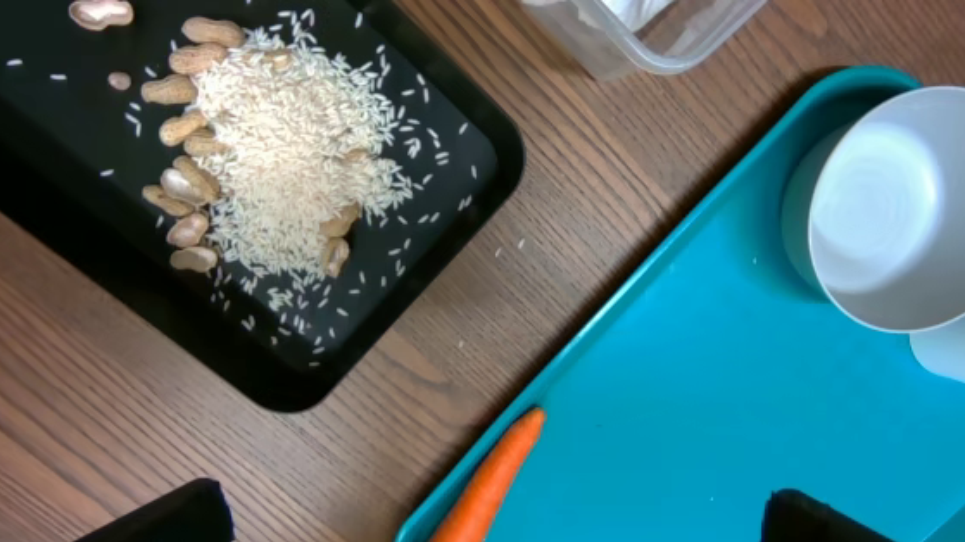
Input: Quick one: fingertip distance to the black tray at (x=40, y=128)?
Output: 31.5 cm
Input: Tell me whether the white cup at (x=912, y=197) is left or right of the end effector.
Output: Right
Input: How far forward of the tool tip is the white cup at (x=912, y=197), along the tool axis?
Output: 24.1 cm
